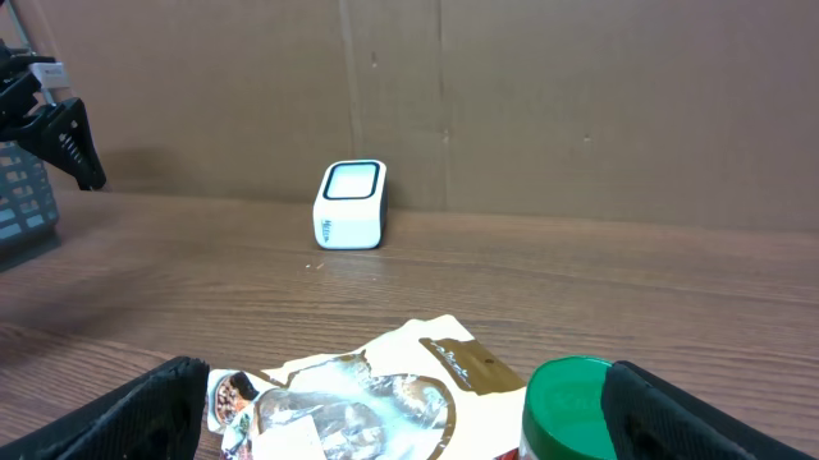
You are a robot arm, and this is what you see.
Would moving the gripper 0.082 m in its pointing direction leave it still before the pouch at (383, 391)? Yes
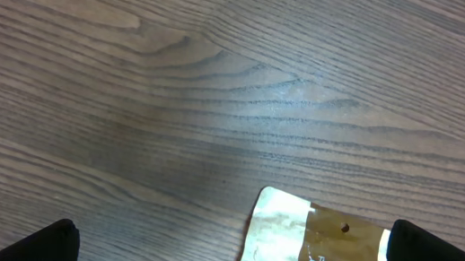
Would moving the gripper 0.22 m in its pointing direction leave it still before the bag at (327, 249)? No
